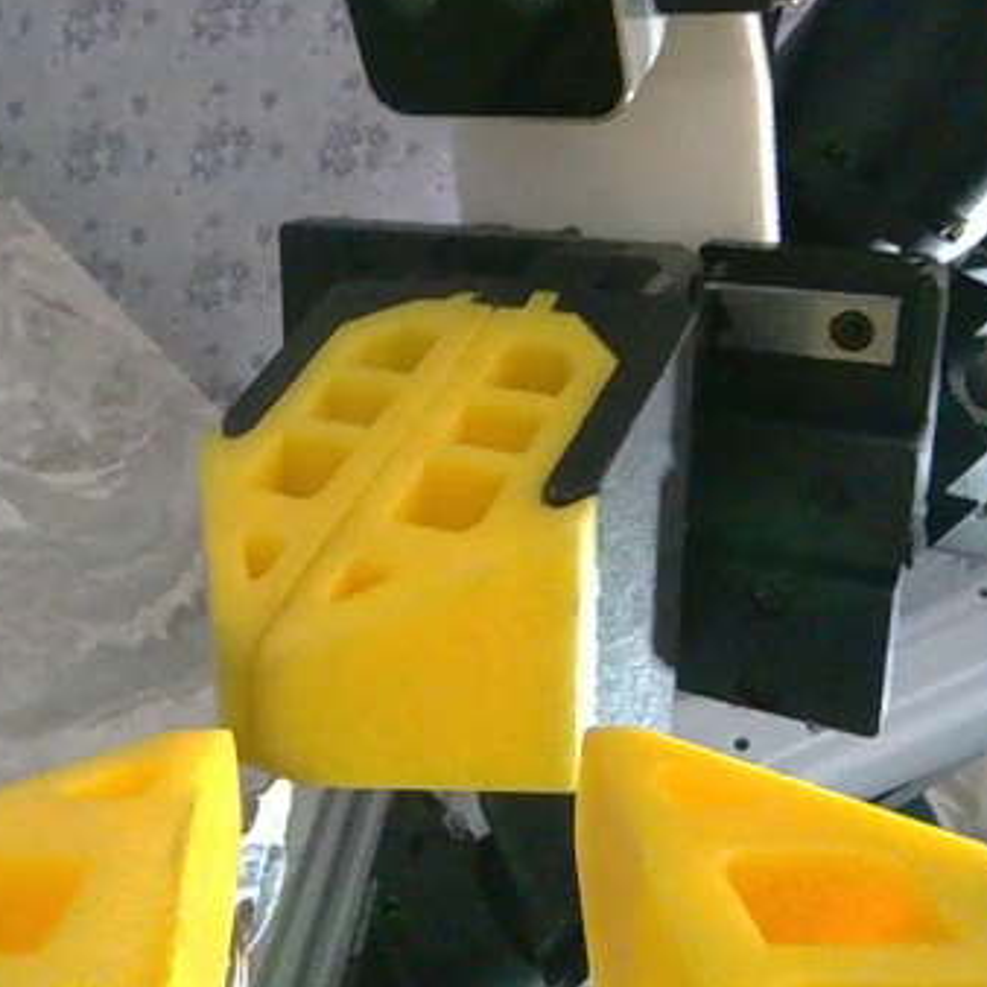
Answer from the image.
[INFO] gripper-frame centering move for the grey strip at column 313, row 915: 3.0 cm to the left; 34.9 cm down.
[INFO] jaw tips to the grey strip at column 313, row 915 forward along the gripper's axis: 25.8 cm.
